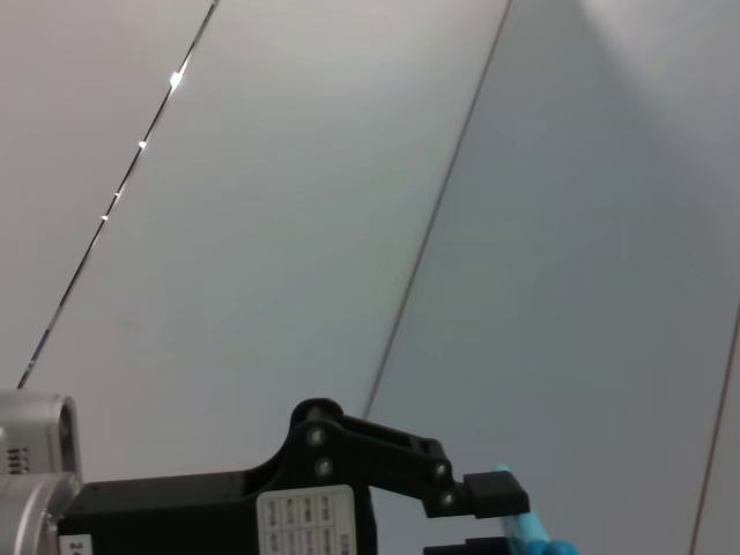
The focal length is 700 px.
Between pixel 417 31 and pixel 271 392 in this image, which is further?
pixel 417 31

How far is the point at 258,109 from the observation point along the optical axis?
31.01 inches

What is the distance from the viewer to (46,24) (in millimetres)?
675

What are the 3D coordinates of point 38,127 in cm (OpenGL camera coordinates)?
(-31.9, 14.3, -66.5)

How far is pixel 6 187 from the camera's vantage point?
2.121 feet

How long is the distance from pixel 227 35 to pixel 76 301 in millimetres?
329

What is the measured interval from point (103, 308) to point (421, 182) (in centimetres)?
41.7

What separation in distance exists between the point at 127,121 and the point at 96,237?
122mm

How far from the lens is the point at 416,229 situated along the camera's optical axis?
0.893 meters

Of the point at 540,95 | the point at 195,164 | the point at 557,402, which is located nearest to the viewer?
the point at 557,402

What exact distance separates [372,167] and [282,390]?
293mm

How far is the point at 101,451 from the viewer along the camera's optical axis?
0.678 metres

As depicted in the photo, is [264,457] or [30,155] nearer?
[30,155]

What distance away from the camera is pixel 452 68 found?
3.091 feet

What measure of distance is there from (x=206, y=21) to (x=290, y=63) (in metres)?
0.103

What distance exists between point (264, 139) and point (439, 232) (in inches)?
9.74

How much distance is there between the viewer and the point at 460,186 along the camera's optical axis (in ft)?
2.938

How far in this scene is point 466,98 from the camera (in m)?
0.953

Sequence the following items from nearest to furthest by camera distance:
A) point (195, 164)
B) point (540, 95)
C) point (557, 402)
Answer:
point (557, 402) → point (195, 164) → point (540, 95)

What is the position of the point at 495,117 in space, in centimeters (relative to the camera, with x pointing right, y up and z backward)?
(15.3, 21.1, -91.2)

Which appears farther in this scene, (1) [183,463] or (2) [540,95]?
(2) [540,95]

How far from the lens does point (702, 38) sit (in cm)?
71.8

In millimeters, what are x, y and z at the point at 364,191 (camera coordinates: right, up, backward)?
(-16, 108, -855)
